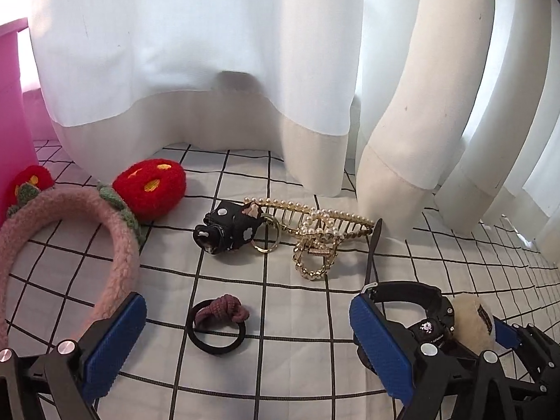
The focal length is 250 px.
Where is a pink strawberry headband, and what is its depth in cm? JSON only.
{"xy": [38, 205], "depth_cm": 15.9}
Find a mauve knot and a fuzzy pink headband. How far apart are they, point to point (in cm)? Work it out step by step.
Mauve knot: pixel (226, 307), depth ≈ 14.8 cm
Fuzzy pink headband: pixel (63, 201), depth ≈ 17.2 cm
Offset in the image plane ≈ 15.9 cm
Depth offset = 17.2 − 14.8 = 2.4 cm
Straight-line distance = √(offset in the image plane² + depth offset²) = √(15.9² + 2.4²) = 16.1 cm
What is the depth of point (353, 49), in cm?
13.7
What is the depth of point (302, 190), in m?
0.244
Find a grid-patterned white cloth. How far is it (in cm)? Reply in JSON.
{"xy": [290, 406], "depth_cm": 11.7}
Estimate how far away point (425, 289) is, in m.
0.135
